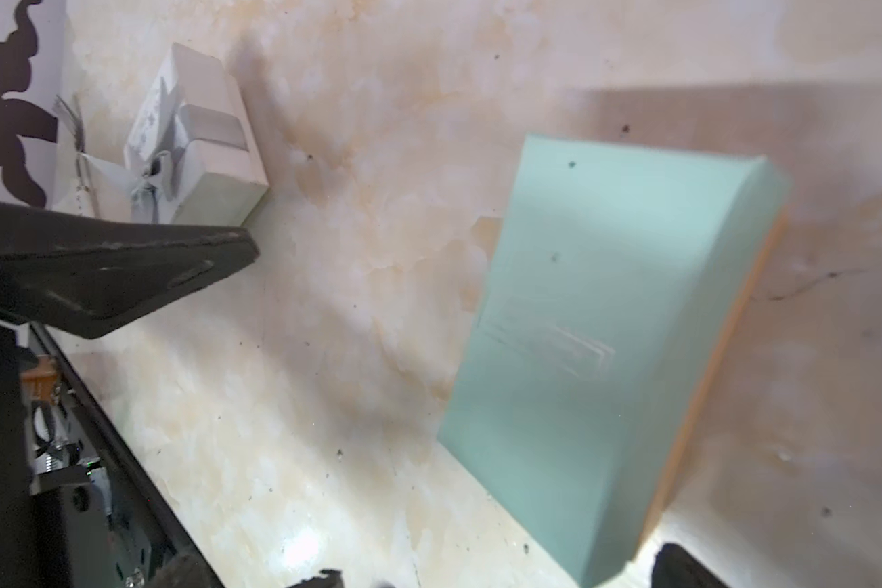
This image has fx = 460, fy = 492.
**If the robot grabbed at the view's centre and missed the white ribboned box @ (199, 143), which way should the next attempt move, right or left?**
left

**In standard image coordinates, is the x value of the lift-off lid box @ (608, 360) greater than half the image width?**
yes

